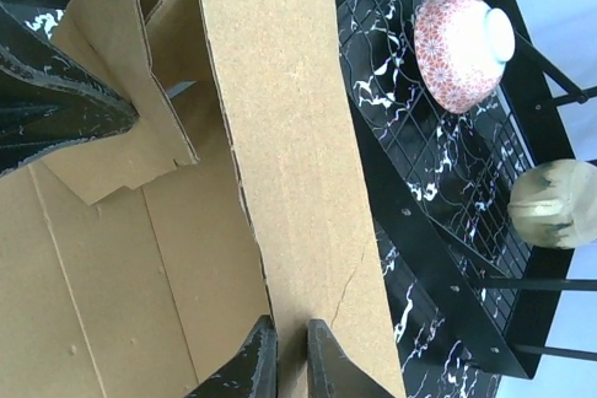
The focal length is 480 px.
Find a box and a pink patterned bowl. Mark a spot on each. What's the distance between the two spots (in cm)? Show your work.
Box: pixel (89, 281), depth ≈ 27.6 cm
Pink patterned bowl: pixel (463, 36), depth ≈ 43.7 cm
Gap in the image plane ≈ 34.8 cm
Depth gap = 43.7 - 27.6 = 16.1 cm
Distance = √(gap in the image plane² + depth gap²) = √(34.8² + 16.1²) = 38.3 cm
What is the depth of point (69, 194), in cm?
26.9
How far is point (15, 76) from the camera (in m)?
0.107
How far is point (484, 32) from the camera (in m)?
0.438
